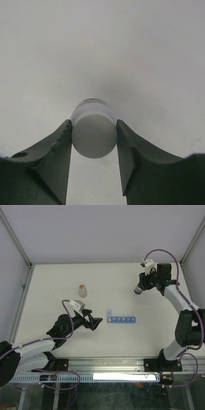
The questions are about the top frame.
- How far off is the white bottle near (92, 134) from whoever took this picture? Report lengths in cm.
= 13.6
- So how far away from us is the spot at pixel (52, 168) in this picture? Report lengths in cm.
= 7.6
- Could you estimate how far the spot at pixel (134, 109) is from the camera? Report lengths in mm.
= 288
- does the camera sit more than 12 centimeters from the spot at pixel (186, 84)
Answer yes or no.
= yes
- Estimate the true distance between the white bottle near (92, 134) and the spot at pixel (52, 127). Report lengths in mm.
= 168
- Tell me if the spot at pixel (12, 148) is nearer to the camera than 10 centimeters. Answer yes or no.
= no
